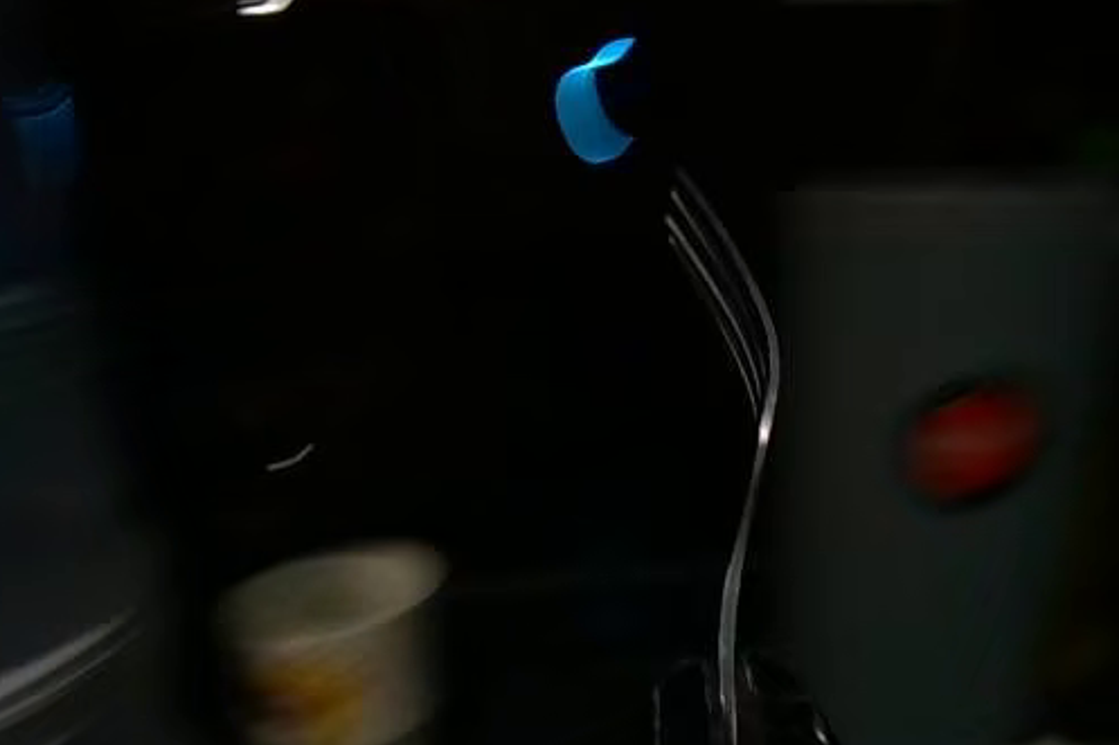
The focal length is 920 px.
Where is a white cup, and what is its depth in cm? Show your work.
Position in the image: (327, 629)
Edge pixels: (249, 696), (431, 651)
Apparent size = sqrt((431 - 249)^2 + (696 - 651)^2) = 187 px
True size: about 7.7 cm
Depth = focal length * true size / apparent size = 920 * 7.7 / 187 = 37.9 cm
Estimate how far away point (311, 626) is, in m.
0.386
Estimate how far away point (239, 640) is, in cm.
39.5
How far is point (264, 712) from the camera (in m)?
0.387
